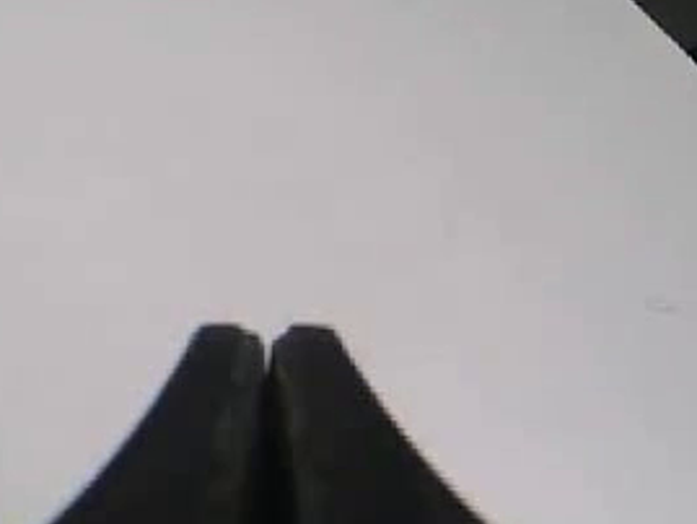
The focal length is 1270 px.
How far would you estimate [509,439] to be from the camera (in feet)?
1.148

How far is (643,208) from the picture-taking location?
1.396 ft

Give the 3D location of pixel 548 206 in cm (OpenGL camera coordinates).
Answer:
(6.5, 1.9, -42.7)

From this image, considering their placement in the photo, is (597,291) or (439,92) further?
(439,92)

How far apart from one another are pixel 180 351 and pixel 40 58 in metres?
0.183

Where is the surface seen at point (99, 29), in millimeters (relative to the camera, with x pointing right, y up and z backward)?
(-103, 96, -520)

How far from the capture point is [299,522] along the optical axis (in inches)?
3.29

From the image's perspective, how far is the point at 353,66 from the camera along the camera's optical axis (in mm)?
498

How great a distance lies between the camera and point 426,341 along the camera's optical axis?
1.239ft

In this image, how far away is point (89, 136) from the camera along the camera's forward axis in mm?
459

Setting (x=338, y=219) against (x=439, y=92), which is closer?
(x=338, y=219)

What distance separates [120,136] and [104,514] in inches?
15.23

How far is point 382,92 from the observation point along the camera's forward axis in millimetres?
482

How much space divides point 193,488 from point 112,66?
1.409 ft

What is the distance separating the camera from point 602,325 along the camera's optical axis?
1.256 feet

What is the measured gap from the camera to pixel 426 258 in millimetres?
406

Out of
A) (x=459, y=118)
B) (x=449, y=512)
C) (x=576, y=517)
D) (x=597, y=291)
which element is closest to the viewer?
(x=449, y=512)

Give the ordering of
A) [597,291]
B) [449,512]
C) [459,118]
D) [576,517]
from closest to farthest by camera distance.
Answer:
1. [449,512]
2. [576,517]
3. [597,291]
4. [459,118]

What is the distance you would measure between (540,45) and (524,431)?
0.681 feet

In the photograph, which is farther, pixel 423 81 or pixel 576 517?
pixel 423 81

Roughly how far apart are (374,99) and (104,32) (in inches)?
4.83

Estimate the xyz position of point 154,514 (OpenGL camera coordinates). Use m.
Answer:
(-0.012, -0.016, -0.083)

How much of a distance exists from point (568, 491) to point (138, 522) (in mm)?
267
